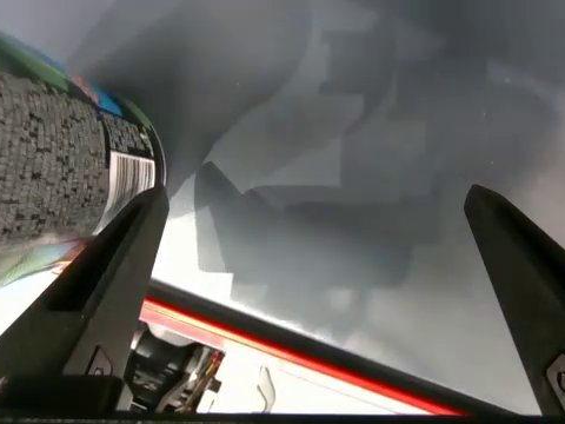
- At what distance from the camera does the green can at 14,177 appear, in m?
- 0.08 meters
- The surface at 361,249 — depth, in m?
- 0.16 meters
- The surface at 529,259 — depth, in m?
- 0.09 meters
- How much distance separates the camera from the surface at 482,379, in m?
- 0.16 meters
- distance camera the surface at 353,309
Measure in m.
- 0.16 meters
